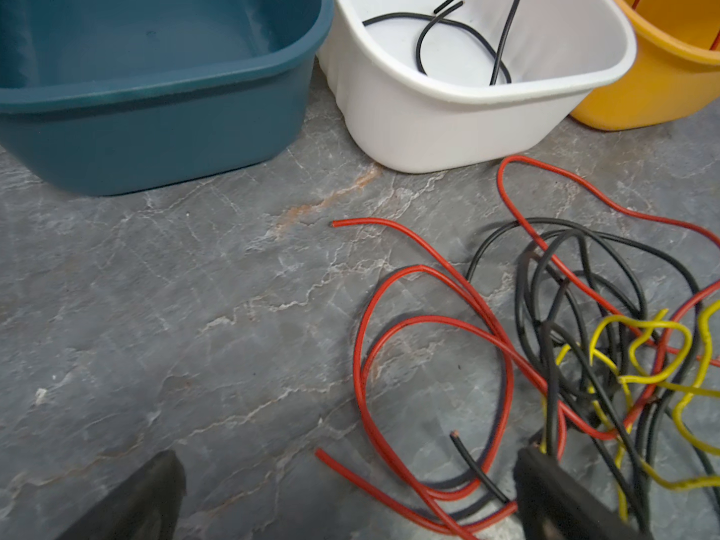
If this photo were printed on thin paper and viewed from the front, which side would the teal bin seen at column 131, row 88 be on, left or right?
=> left
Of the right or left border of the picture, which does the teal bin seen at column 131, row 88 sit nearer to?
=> left
